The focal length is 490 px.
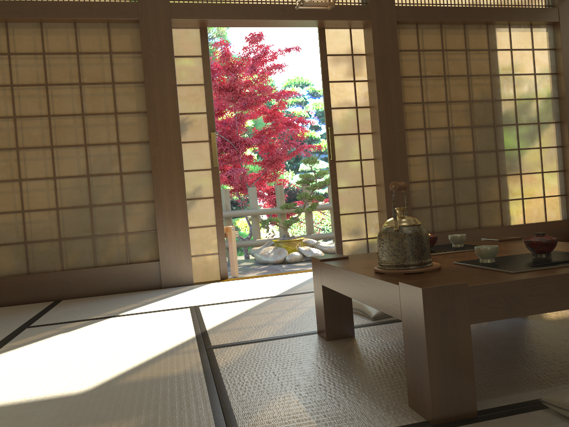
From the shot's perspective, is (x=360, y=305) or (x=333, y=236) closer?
(x=360, y=305)

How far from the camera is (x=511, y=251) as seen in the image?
192 centimetres

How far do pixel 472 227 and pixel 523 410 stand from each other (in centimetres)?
376

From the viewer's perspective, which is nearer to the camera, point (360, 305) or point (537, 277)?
point (537, 277)

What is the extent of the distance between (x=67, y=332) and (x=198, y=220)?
5.95ft

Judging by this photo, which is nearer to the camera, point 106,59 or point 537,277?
point 537,277

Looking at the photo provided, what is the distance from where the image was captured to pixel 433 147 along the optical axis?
4.74 meters

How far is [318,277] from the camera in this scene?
2131 mm

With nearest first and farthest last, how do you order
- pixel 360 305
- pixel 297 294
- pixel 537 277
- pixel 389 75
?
pixel 537 277 < pixel 360 305 < pixel 297 294 < pixel 389 75

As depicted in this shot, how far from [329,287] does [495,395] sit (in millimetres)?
756

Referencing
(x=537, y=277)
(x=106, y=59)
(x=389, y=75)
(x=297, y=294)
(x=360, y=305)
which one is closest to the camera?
(x=537, y=277)

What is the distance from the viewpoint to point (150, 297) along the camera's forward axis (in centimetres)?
366

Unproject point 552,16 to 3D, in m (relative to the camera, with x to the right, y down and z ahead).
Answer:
(2.69, -1.97, 4.95)

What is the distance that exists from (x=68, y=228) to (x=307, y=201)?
329 cm

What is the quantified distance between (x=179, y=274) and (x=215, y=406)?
106 inches

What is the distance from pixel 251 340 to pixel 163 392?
24.3 inches

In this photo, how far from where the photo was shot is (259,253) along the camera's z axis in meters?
6.24

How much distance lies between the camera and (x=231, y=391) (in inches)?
63.0

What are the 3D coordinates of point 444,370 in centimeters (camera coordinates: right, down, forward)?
(41, 40, 126)

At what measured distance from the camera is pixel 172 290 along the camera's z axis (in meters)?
3.90

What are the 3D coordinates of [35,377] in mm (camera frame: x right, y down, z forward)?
(-973, 640, 1928)

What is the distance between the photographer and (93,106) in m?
4.05

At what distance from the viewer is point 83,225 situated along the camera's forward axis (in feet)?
13.2
